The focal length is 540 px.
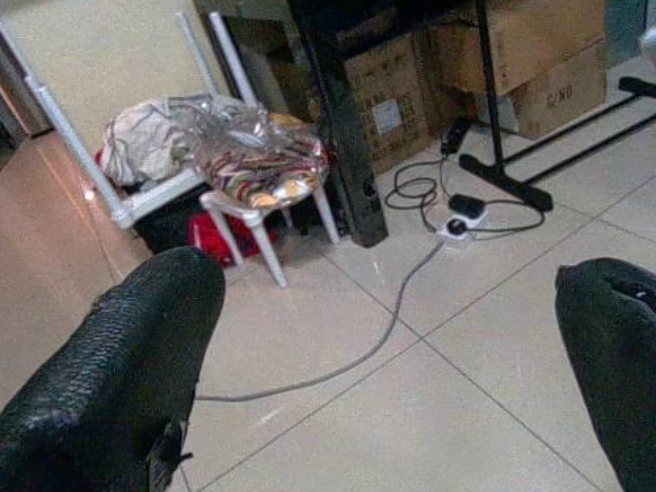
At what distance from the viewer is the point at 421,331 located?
1138 millimetres

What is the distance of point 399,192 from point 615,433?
149.1cm

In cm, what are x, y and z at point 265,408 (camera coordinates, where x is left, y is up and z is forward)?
(12.5, -33.1, 110.5)

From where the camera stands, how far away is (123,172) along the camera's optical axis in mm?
1459

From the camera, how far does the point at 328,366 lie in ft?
3.740

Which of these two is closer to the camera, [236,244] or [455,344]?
[455,344]

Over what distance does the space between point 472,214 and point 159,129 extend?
0.848 m

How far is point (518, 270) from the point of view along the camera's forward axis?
3.884ft

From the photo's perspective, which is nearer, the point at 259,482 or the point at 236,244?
the point at 259,482

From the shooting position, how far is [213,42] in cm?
163.1

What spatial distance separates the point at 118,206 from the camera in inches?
54.87

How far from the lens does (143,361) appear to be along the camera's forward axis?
6.8cm

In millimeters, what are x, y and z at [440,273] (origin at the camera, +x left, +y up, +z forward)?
(-264, -64, 1251)

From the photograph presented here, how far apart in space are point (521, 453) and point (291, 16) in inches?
36.23

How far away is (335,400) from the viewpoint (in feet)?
3.504

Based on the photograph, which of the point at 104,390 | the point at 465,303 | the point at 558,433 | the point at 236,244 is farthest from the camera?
the point at 236,244

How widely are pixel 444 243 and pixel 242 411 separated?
61.8cm

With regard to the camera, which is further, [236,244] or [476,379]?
[236,244]

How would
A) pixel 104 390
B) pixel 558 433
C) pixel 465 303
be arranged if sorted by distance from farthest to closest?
pixel 465 303 → pixel 558 433 → pixel 104 390

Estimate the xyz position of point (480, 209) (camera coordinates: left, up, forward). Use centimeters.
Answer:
(-37.6, 9.0, 130.6)

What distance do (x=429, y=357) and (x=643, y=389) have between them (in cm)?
103.9

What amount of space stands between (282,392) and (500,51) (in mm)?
1003

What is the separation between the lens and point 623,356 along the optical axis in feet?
0.256
